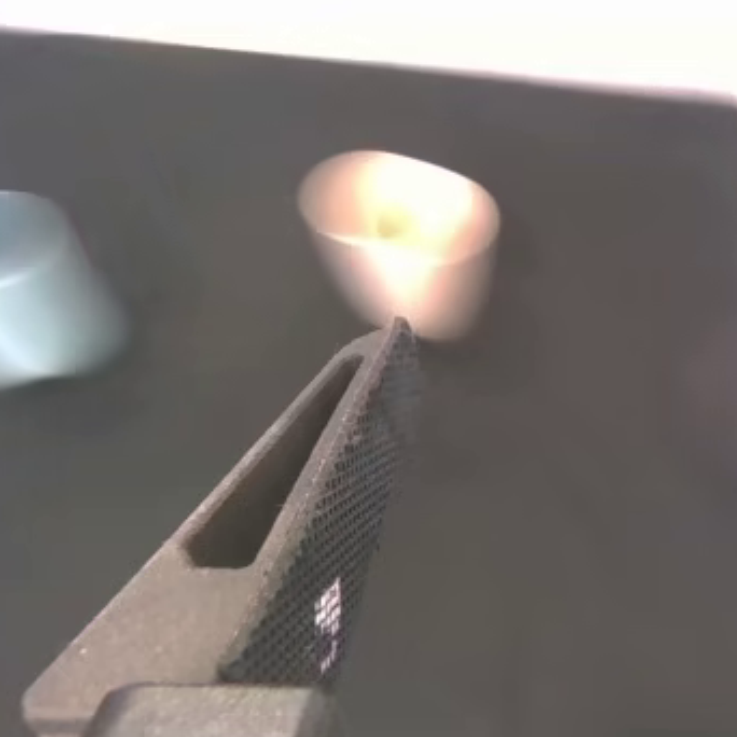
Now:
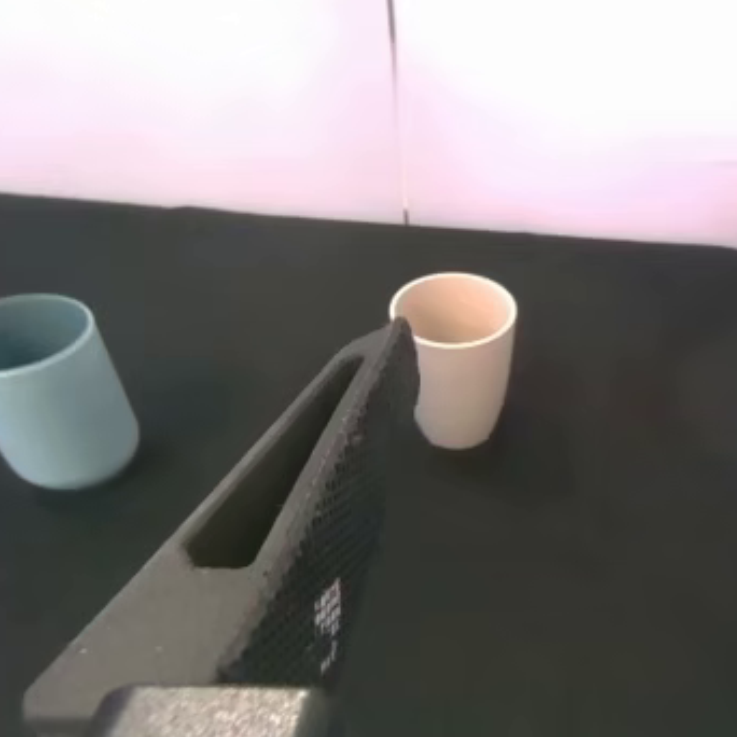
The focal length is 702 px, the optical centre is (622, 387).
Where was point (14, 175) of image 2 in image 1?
out of view
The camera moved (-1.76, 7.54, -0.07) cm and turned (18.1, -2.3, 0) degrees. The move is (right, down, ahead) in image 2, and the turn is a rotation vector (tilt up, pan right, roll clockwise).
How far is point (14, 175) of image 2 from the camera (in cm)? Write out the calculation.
In image 1: out of view, so can't triangulate
Depth by eye ≈ 66.3 cm
